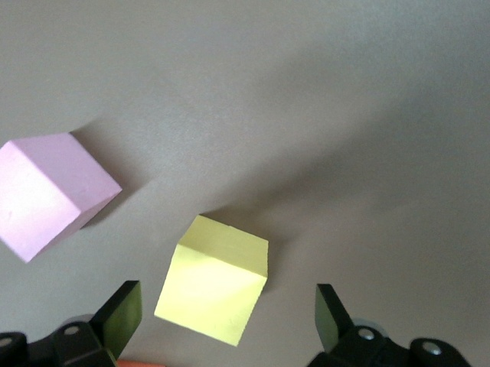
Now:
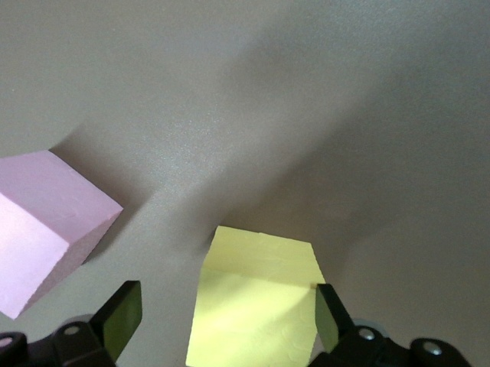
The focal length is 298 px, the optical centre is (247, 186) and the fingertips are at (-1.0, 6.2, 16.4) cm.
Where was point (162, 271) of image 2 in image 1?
[145, 244]
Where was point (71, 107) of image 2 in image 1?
[93, 102]
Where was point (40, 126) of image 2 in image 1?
[66, 113]
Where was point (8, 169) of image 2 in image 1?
[41, 146]
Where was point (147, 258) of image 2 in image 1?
[135, 233]
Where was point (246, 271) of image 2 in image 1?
[211, 253]
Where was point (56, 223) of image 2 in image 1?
[72, 195]
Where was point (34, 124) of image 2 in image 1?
[61, 110]
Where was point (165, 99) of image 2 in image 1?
[170, 109]
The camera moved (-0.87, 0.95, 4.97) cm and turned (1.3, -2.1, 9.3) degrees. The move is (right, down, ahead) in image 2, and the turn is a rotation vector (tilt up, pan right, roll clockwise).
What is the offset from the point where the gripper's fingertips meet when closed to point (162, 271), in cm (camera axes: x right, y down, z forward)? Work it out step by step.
Match in image 1: (145, 244)
Lens distortion: small
With the camera's turn undone = (145, 244) rotated by (-1.3, 2.1, -9.3) degrees = (168, 265)
Shift in x = 168 − 162 = 6 px, too small to triangulate
Estimated depth ≈ 21.2 cm
Right of the camera = (x − centre x) × depth ÷ focal length = (162 − 247) × 21.2 ÷ 298 = -6.0 cm
Down from the camera = (y − centre y) × depth ÷ focal length = (271 − 186) × 21.2 ÷ 298 = 6.0 cm
Offset = (right, down, depth) − fingertips = (-6.0, 6.0, 21.2) − (-1.0, 6.2, 16.4) = (-5.0, -0.2, 4.8) cm
Would closing now pinch that exact spot? no
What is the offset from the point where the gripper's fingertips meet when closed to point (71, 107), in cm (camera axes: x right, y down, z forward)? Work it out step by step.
Match in image 1: (93, 102)
Lens distortion: small
With the camera's turn undone = (93, 102) rotated by (-1.3, 2.1, -9.3) degrees = (97, 135)
Shift in y = 135 − 107 = 28 px
Pixels from centre = 135 − 186 = -51 px
Depth = (focal length × move down − pixels from centre × move ahead) ÷ shift = (298 × 0.95 − (-51) × 4.97) ÷ 28 = (283.1 − (-253.47)) ÷ 28 = 536.57 ÷ 28 = 19.2 cm
Right of the camera ≈ -11.5 cm
Down from the camera ≈ -5.2 cm
Offset = (right, down, depth) − fingertips = (-11.5, -5.2, 19.2) − (-1.0, 6.2, 16.4) = (-10.5, -11.4, 2.8) cm
Would closing now pinch that exact spot? no
